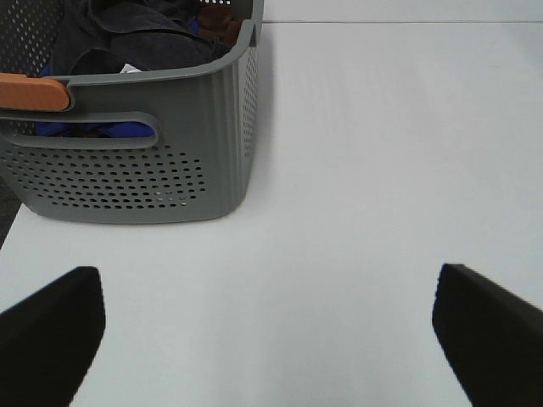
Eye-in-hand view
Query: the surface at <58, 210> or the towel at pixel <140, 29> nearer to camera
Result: Pretty sure it's the surface at <58, 210>.
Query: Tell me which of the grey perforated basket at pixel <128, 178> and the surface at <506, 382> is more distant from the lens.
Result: The grey perforated basket at pixel <128, 178> is more distant.
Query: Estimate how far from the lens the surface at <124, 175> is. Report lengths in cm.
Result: Its depth is about 36.4 cm.
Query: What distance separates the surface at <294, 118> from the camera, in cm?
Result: I'd estimate 54.3 cm.
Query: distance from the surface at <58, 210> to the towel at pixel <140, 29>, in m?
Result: ~0.221 m
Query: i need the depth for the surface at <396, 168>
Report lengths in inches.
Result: It's 19.1 in away.
